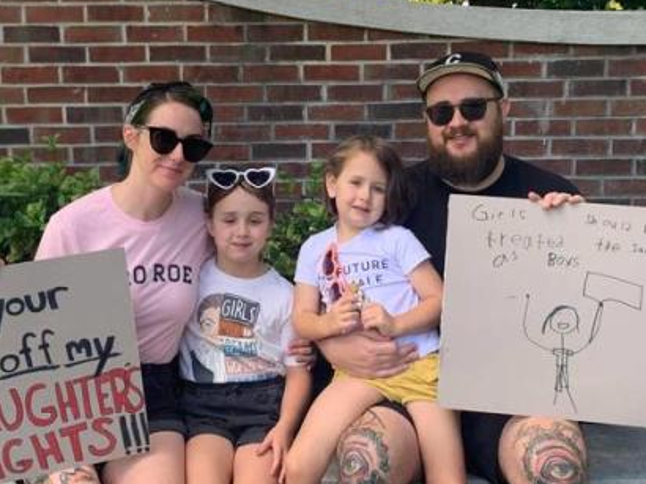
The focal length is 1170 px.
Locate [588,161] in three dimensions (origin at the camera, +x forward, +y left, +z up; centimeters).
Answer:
(442, -101, 31)

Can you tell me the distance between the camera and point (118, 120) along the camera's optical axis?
455 cm

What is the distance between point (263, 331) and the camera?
2833 mm

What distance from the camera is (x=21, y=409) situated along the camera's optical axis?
263cm

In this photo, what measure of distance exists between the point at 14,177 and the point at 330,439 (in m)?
1.53

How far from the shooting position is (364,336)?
2.73m

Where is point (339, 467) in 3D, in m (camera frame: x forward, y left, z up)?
(2.58, -0.04, -0.49)

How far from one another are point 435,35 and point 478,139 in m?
1.58

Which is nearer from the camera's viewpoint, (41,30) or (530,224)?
(530,224)

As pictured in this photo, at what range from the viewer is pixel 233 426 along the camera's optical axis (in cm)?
280

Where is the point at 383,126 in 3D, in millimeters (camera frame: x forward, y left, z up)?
(4465, -233, 444)

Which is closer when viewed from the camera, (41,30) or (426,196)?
(426,196)

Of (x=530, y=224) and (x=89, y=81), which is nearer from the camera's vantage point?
(x=530, y=224)

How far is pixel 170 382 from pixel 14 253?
842 millimetres

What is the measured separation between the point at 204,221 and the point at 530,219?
0.81 metres

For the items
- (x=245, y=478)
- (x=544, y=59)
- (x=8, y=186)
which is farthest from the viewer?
(x=544, y=59)

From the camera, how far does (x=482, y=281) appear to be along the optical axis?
2712mm

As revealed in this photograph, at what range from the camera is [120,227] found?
2.83 metres

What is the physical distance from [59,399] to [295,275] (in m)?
0.66

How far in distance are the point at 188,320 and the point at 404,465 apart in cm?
65

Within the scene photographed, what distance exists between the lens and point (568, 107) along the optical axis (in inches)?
172

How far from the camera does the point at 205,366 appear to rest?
112 inches

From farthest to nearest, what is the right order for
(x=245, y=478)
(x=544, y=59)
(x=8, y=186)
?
(x=544, y=59)
(x=8, y=186)
(x=245, y=478)
